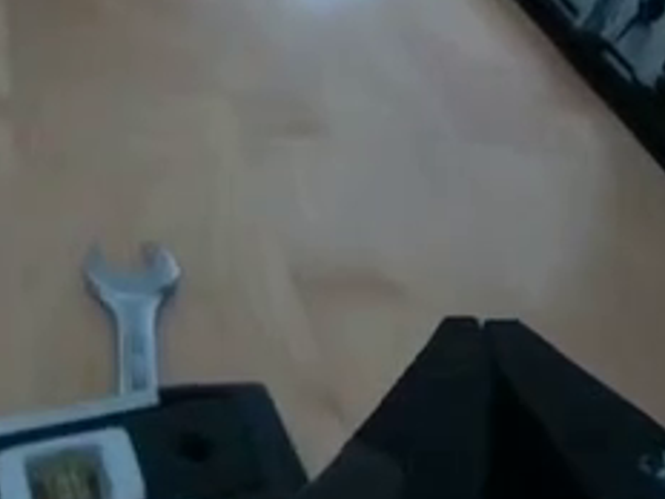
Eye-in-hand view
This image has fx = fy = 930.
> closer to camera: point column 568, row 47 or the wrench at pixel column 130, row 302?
The wrench at pixel column 130, row 302
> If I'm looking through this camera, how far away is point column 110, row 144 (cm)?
About 35.9 centimetres
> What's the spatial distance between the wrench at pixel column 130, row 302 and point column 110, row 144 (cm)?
About 8.6 centimetres
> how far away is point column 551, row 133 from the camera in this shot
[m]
About 0.456 metres
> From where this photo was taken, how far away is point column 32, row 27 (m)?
About 0.411 metres
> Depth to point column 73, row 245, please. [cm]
About 31.4 centimetres
